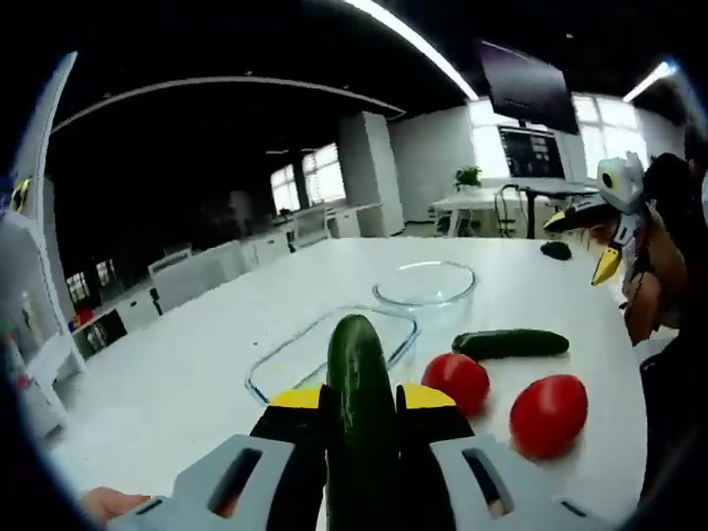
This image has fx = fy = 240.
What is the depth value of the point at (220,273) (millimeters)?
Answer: approx. 916 mm
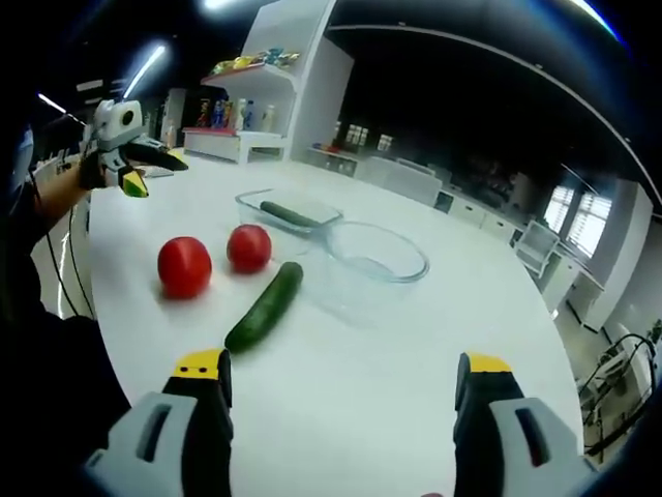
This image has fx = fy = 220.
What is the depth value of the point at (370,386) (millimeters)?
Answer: approx. 190 mm
